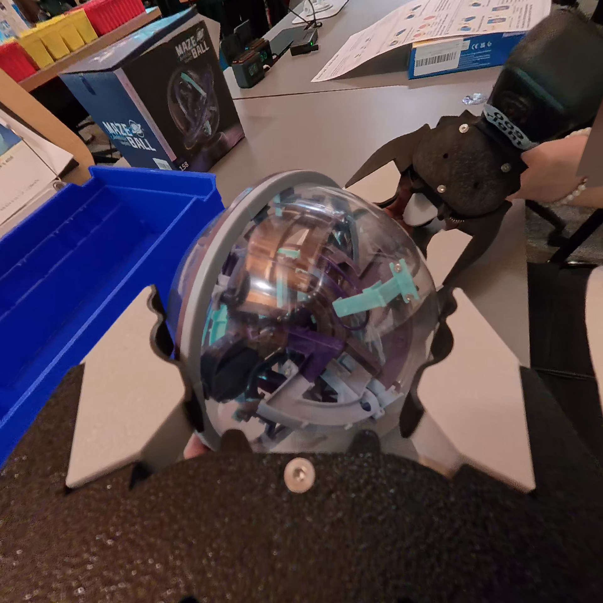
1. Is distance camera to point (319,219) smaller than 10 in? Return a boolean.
True
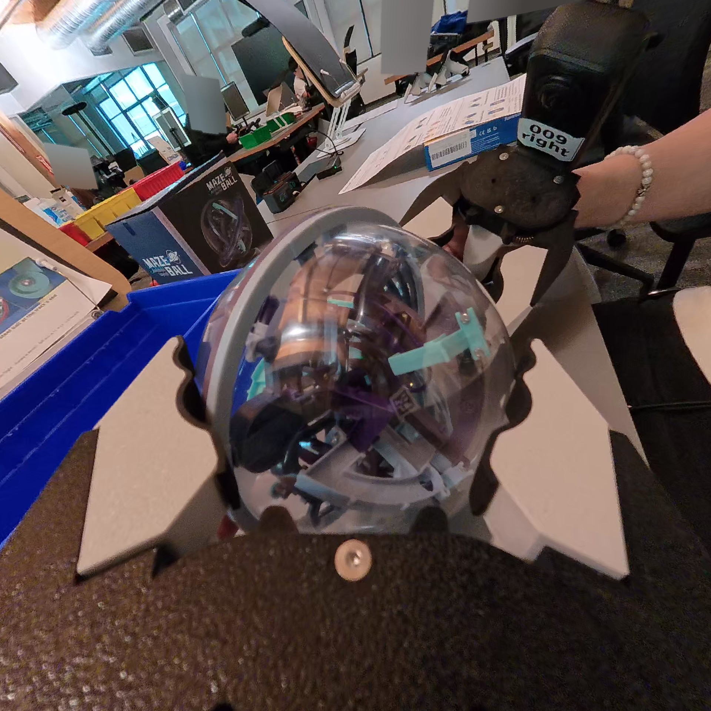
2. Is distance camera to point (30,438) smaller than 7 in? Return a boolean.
False
